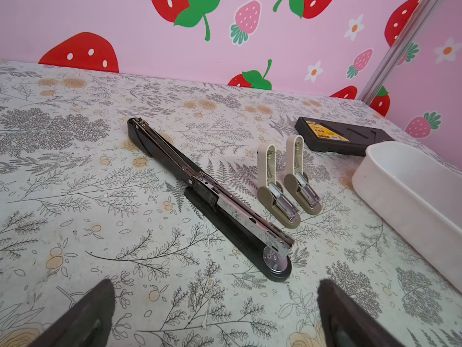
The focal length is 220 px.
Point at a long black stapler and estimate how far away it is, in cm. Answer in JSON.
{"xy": [262, 242], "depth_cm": 24.7}
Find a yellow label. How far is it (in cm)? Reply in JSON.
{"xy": [322, 133], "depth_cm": 45.6}
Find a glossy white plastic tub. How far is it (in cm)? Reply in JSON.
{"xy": [450, 239], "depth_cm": 26.9}
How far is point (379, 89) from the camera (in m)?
0.790
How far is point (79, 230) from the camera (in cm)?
22.3
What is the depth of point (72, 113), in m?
0.353
